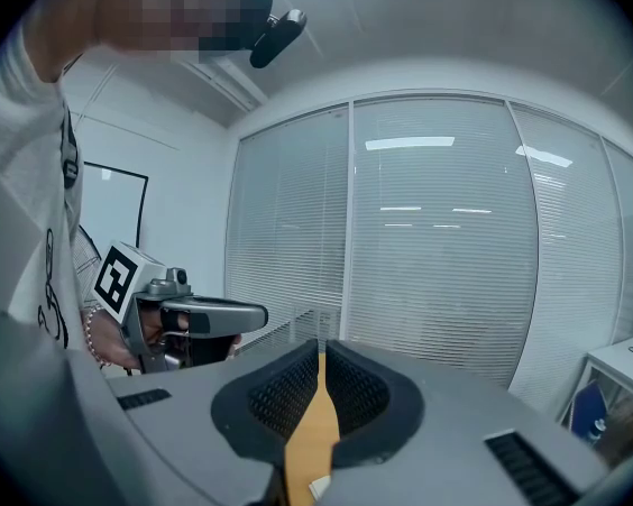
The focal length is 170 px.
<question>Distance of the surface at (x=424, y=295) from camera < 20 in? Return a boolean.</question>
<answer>false</answer>
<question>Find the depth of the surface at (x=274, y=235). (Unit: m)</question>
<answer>approx. 1.230 m</answer>
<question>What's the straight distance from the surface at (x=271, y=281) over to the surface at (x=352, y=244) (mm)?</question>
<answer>approx. 663 mm</answer>
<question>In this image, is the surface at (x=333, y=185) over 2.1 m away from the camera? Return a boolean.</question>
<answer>false</answer>
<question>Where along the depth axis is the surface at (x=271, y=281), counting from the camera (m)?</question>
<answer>approx. 1.229 m</answer>
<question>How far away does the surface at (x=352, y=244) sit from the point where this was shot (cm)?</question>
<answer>approx. 97.4 cm</answer>
